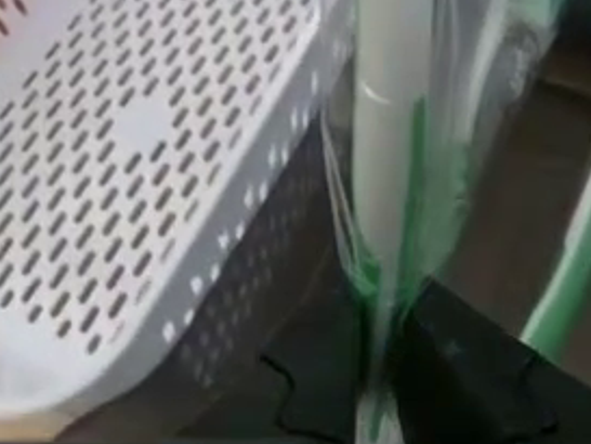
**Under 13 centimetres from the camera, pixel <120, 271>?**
no

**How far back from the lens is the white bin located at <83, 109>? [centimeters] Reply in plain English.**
The picture puts the white bin located at <83, 109> at a depth of 24.4 centimetres.

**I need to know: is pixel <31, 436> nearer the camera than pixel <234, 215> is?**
no

